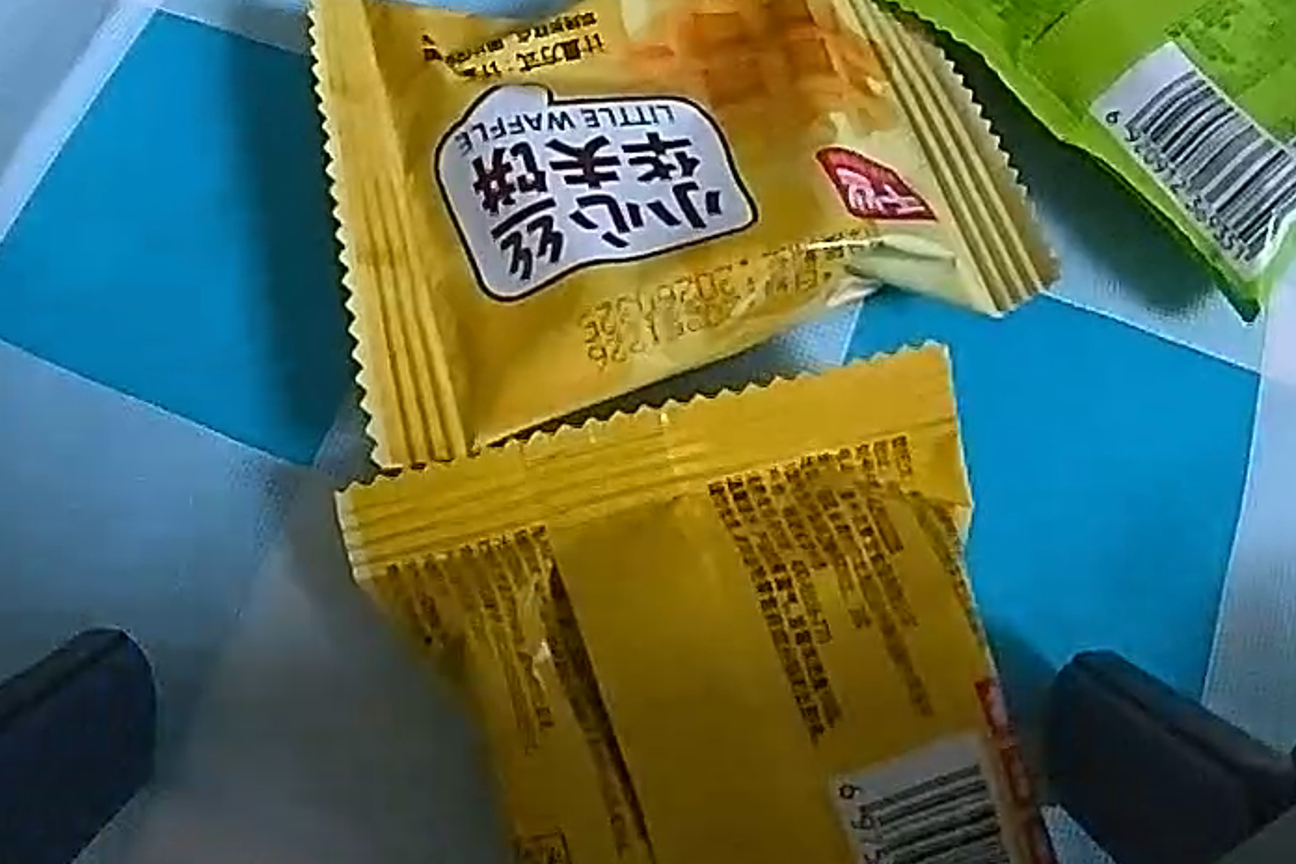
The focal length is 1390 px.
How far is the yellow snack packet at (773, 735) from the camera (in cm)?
14.0
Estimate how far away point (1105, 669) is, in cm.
13.1
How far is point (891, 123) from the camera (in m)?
0.171
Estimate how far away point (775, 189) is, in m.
0.161
